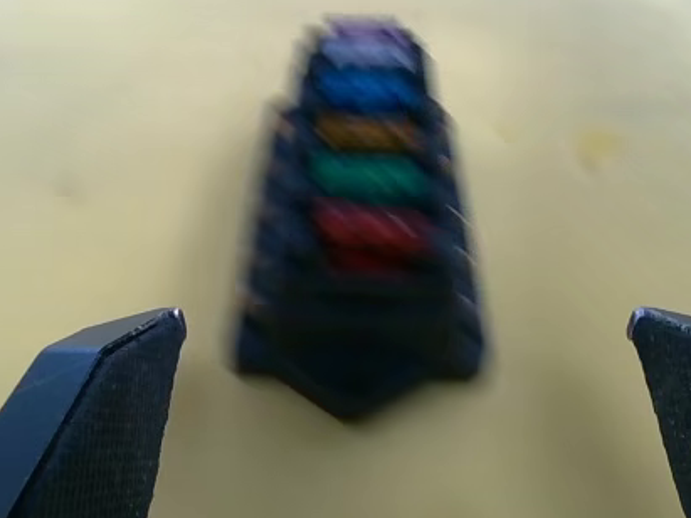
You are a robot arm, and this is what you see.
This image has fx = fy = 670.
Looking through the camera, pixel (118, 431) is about 7.6 cm away.
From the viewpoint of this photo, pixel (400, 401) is 13.1 cm away.
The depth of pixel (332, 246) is 12.3 cm.
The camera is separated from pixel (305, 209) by 13.0 cm.
